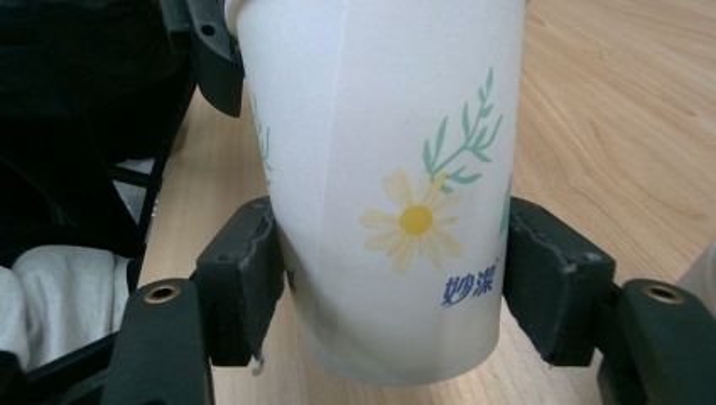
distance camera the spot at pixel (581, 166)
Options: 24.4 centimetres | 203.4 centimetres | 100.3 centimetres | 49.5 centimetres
24.4 centimetres
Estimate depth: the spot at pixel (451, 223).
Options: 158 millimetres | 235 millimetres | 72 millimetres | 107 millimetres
72 millimetres
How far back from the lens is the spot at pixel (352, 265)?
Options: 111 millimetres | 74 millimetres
74 millimetres
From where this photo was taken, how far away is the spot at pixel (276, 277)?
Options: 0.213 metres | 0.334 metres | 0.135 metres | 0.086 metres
0.086 metres
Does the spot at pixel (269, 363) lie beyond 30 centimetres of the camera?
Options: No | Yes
No
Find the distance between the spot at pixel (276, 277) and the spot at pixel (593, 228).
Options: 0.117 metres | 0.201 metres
0.201 metres
